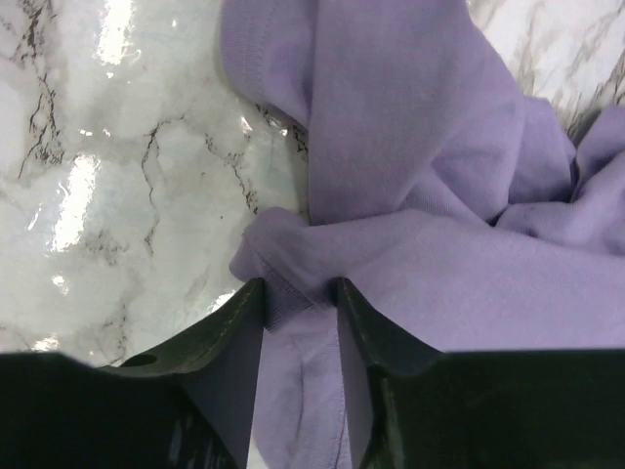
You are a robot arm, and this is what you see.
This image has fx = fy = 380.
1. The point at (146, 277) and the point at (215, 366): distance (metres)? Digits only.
0.103
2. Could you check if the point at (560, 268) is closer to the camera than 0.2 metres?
Yes.
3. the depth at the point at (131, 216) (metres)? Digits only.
0.158
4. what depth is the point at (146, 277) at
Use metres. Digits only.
0.167
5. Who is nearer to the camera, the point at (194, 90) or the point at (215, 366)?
point at (215, 366)
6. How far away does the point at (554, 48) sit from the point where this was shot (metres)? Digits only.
0.181
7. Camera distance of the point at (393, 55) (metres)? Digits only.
0.124
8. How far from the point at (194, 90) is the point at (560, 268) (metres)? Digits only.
0.159
